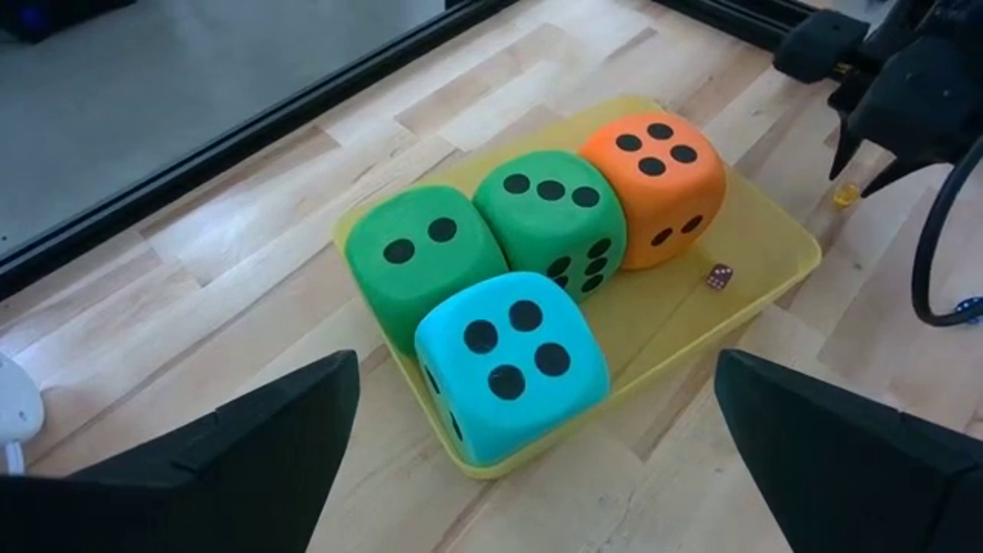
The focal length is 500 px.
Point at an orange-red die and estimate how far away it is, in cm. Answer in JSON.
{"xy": [653, 154], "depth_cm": 31.7}
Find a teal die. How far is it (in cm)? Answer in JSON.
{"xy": [513, 367], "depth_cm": 23.4}
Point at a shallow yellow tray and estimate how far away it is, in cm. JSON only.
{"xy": [661, 317], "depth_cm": 34.7}
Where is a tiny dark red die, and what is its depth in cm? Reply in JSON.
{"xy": [722, 274], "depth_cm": 35.5}
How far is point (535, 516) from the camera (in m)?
0.281
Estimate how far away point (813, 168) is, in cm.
42.2
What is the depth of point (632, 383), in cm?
31.3
